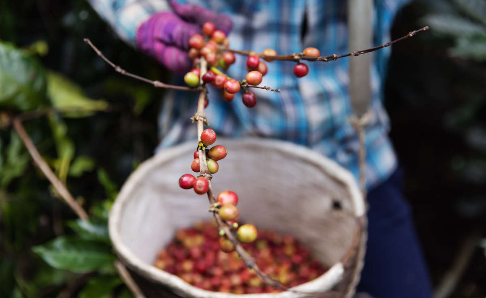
**Question:** So how long's the thin twig seen at (323,58)? In inches, please. Tell me briefly.
**Answer:** Maybe 7.6 in.

